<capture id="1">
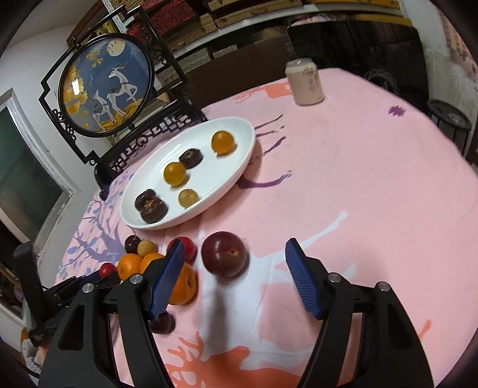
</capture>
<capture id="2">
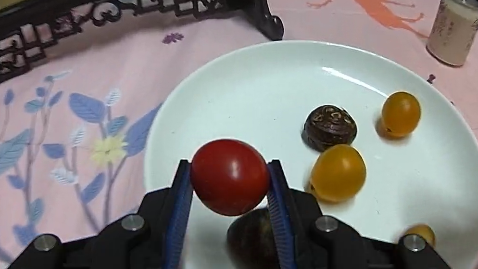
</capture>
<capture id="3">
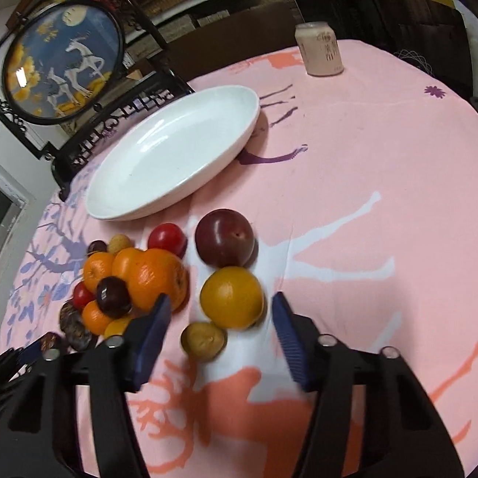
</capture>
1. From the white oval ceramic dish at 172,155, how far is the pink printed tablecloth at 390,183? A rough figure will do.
~10 inches
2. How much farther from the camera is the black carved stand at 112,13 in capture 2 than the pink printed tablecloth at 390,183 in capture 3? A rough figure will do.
8 inches
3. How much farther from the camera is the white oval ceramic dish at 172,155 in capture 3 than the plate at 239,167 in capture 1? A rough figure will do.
3 inches
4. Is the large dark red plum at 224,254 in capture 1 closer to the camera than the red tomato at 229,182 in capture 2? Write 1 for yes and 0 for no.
0
